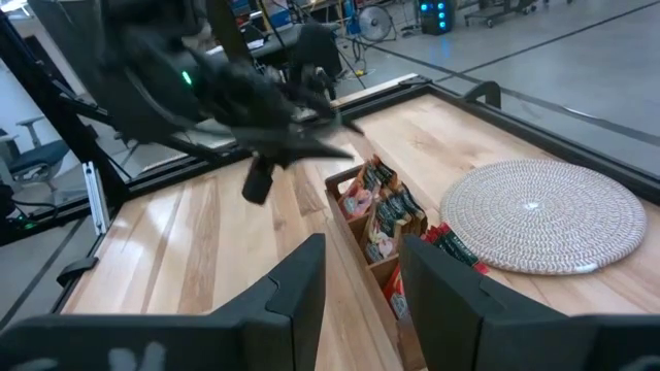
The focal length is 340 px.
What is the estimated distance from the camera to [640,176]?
35.8 cm

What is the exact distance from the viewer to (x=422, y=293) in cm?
8.5

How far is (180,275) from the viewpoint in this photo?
0.459 m

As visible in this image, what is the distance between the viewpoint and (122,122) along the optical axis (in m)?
0.236

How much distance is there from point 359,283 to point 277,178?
0.309m

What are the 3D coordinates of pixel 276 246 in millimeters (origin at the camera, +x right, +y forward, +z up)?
(-73, 456, -80)

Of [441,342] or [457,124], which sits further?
[457,124]

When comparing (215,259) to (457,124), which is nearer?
(215,259)

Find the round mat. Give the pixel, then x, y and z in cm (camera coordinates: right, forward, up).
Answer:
[536,214], at (22.8, 36.6, -3.0)

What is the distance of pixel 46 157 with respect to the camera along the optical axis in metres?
2.807

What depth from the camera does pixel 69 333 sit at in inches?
1.40

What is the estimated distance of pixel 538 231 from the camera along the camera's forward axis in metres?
0.347

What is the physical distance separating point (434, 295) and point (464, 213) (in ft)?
1.143

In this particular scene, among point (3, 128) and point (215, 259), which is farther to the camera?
point (3, 128)

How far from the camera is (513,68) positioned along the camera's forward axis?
3.112m

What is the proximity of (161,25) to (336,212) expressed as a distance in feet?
0.840

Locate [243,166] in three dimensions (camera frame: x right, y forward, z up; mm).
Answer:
(-183, 707, 46)

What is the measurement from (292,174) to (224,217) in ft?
0.473
